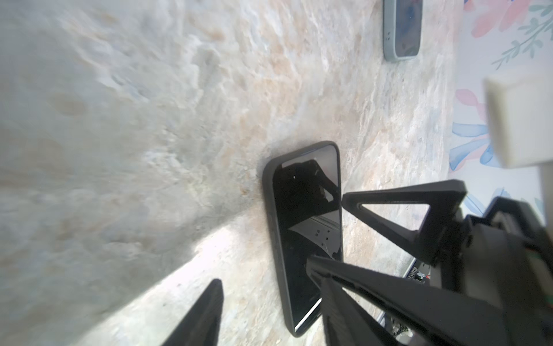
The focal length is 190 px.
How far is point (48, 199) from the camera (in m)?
0.073
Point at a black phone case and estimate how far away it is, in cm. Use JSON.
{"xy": [277, 161], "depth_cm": 12.9}
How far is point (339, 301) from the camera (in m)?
0.075
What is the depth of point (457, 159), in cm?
49.4
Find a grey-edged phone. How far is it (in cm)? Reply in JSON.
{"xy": [302, 192], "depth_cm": 14.4}
